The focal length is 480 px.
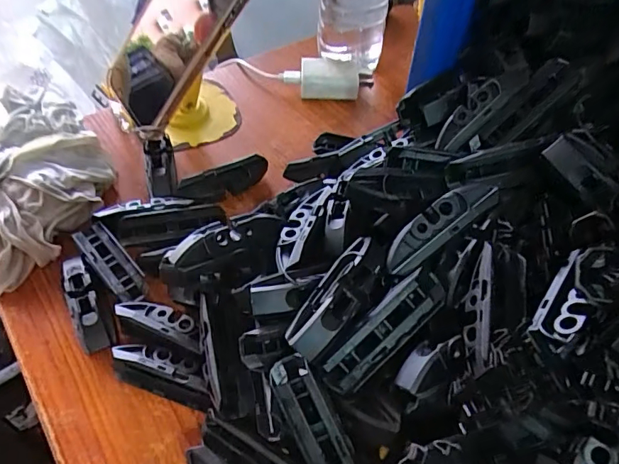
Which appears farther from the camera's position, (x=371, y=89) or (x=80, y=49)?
(x=80, y=49)

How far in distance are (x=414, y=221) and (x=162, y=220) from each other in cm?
17.7

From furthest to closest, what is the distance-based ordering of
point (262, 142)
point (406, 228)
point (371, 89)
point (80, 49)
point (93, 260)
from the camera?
point (80, 49) > point (371, 89) > point (262, 142) > point (93, 260) > point (406, 228)

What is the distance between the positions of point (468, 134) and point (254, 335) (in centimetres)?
17.7

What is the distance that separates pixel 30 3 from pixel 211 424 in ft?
2.195

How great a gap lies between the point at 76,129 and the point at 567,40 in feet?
1.138

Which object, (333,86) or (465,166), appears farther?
(333,86)

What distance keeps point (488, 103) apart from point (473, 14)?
0.083m

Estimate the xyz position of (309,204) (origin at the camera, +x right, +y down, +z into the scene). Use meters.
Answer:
(0.000, -0.017, 0.292)

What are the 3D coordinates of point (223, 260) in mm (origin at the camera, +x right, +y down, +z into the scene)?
(-48, 16, 270)

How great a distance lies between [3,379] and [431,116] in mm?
564

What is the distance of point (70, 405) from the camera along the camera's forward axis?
0.274 m

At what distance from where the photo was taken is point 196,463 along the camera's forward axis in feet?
0.782

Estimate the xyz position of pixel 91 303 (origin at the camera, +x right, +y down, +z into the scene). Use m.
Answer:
(-0.132, 0.043, 0.293)

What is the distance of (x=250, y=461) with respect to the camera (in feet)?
0.810

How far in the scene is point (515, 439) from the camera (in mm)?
202

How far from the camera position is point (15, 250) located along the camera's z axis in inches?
12.51

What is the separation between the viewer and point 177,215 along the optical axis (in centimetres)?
33.3

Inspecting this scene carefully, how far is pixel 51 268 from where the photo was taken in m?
0.329

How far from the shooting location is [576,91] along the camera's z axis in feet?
0.932

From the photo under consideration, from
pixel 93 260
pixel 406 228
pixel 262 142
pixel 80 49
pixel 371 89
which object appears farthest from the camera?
pixel 80 49

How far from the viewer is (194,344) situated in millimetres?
274
